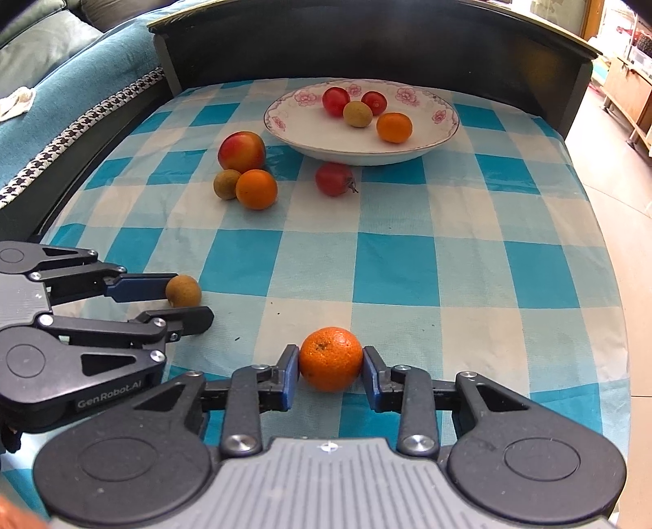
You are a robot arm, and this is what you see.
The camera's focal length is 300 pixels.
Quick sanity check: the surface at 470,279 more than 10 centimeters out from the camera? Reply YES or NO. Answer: YES
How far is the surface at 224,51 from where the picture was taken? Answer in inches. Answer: About 13.1 inches.
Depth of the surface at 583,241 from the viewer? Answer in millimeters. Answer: It's roughly 188 millimeters from the lens.
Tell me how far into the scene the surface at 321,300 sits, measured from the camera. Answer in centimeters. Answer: I'd estimate 19.1 centimeters.
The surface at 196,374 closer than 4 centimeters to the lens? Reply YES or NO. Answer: NO
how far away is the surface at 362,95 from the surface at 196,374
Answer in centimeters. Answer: The distance is about 30.8 centimeters.
